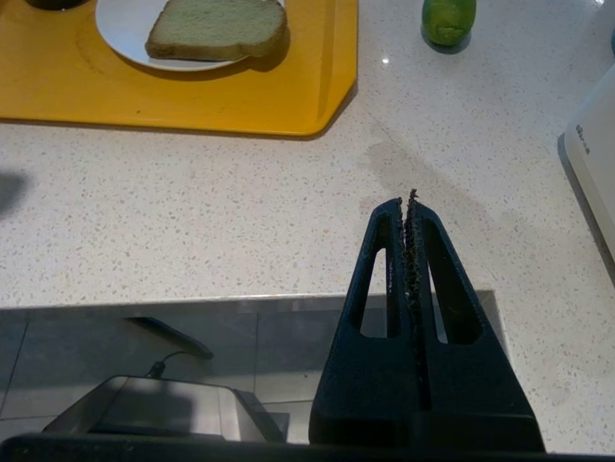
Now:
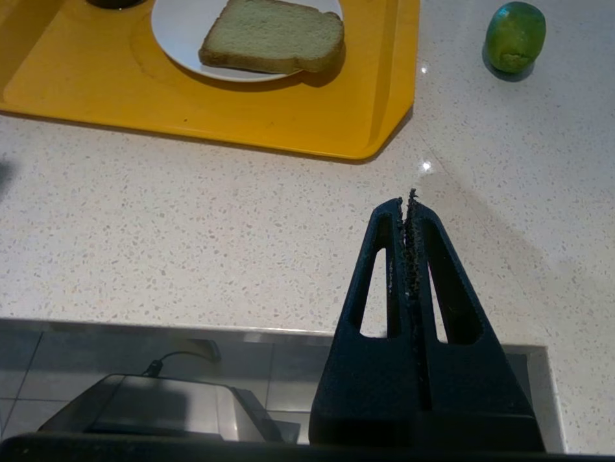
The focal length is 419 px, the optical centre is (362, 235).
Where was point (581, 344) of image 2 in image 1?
[525, 285]
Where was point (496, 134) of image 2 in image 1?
[438, 103]
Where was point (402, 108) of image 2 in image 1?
[346, 86]
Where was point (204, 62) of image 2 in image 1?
[151, 55]
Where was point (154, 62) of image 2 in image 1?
[102, 59]
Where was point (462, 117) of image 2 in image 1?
[405, 90]
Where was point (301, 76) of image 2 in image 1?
[248, 62]
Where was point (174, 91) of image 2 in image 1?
[125, 85]
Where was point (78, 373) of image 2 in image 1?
[59, 387]
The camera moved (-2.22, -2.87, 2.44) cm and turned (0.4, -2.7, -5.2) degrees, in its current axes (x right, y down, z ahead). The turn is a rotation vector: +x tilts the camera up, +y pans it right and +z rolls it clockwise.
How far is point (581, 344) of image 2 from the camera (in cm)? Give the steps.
Match in image 1: (525, 285)
Lens distortion: small
With the camera's turn undone = (525, 285) rotated by (-0.4, 2.7, 5.2) degrees = (543, 305)
Disparity in y = 305 - 344 = -39 px
Pixels from centre = 305 - 235 = 70 px
Depth = (focal length * move down - pixels from centre * move ahead) / disparity = (419 * (-2.87) - 70 * 2.44) / (-39) = (-1202.53 - 170.8) / (-39) = -1373.33 / (-39) = 35.2 cm
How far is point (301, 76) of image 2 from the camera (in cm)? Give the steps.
Match in image 1: (248, 62)
Lens distortion: small
With the camera's turn undone = (248, 62) rotated by (-0.4, 2.7, 5.2) degrees = (285, 59)
Disparity in y = 59 - 76 = -17 px
Pixels from centre = 59 - 235 = -176 px
Depth = (focal length * move down - pixels from centre * move ahead) / disparity = (419 * (-2.87) - (-176) * 2.44) / (-17) = (-1202.53 - (-429.44)) / (-17) = -773.09 / (-17) = 45.5 cm
